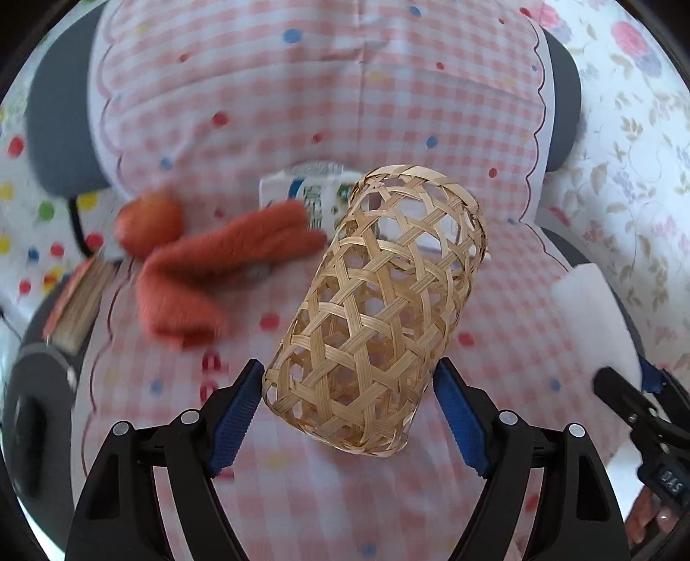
Is the camera more than 140 millimeters away from the spot at pixel [496, 329]? Return a boolean. Answer: true
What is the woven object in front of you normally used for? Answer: Holding or carrying small items
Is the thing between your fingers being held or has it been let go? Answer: Being held
How much is the distance from the checkered cloth at pixel [388, 107] to the spot at pixel [532, 402]? Answer: 294 millimeters
How far away does the spot at pixel [515, 352] sit from the point where this was shot? Answer: 190 millimeters
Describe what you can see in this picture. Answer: My gripper is holding a woven basket above a chair draped with a pink and white checkered cloth, where a round reddish object, an orange-red cloth and a white box with lettering are lying, while another gripper holds something white at the right.
